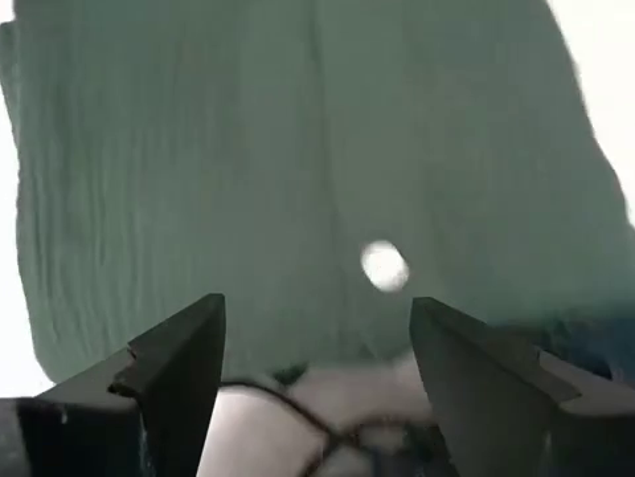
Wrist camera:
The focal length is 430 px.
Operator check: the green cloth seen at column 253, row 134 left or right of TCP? Easy: left.
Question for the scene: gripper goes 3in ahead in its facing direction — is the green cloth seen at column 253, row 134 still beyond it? yes
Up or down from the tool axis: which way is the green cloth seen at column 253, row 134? You'd move up.
